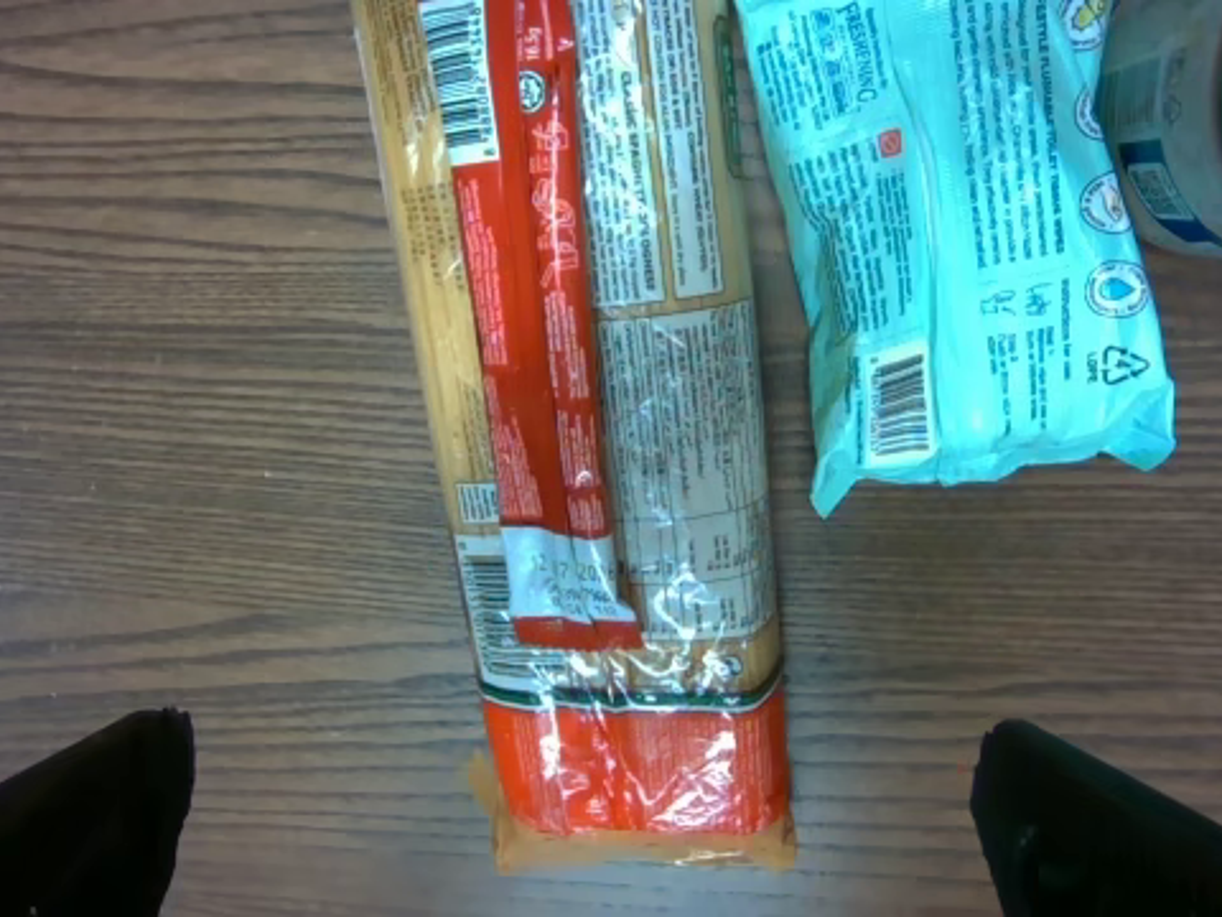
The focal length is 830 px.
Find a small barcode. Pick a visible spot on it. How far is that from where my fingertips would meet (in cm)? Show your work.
Where the fingertips would meet: at (581, 758), depth ≈ 9.5 cm
Small barcode: at (905, 436), depth ≈ 19.4 cm
Forward = object depth - fingertip depth = 19.4 - 9.5 = 9.9 cm
Right of the fingertips ≈ 7.6 cm
Down from the fingertips ≈ -3.9 cm
Straight-line distance = sqrt(forward^2 + right^2 + down^2) = sqrt(9.9^2 + 7.6^2 + (-3.9)^2) = 13.1 cm
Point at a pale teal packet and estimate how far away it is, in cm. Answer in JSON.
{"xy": [989, 368], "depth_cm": 18.2}
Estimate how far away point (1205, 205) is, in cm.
14.5
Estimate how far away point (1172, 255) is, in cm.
19.0
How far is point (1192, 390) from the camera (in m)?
0.197
